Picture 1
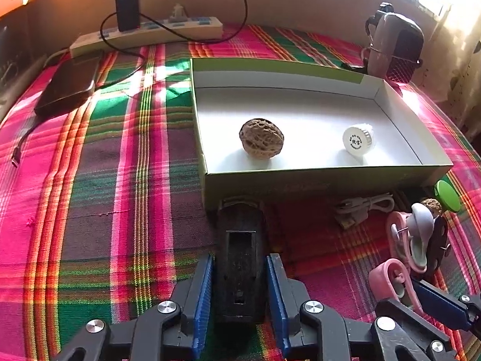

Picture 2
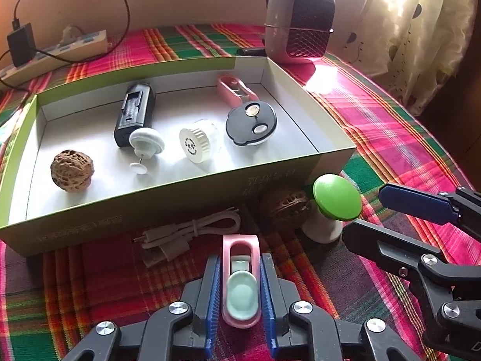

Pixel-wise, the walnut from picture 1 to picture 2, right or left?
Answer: Left.
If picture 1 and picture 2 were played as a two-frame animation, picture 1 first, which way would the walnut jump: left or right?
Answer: Left.
